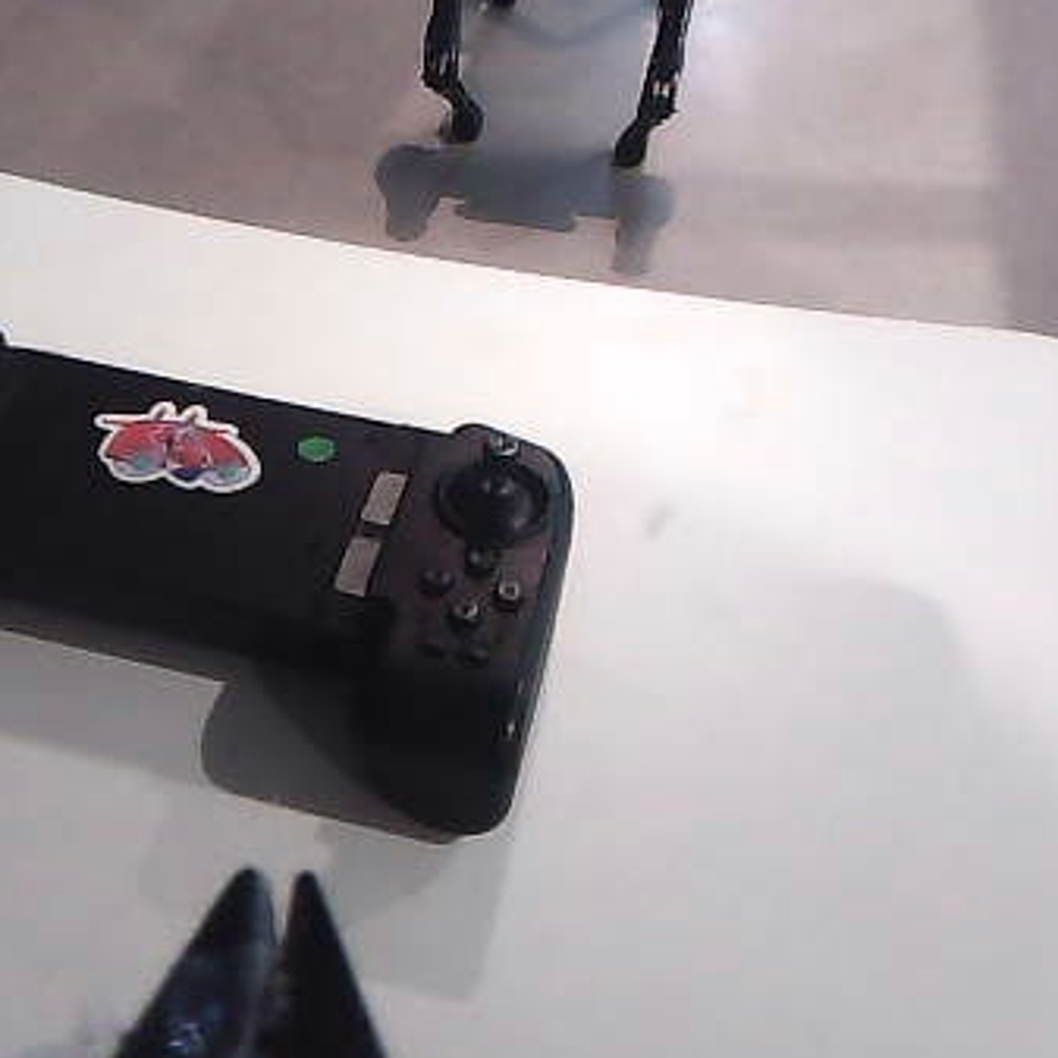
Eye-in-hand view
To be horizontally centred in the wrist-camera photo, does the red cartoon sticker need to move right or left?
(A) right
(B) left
A
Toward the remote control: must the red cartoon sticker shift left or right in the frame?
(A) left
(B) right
B
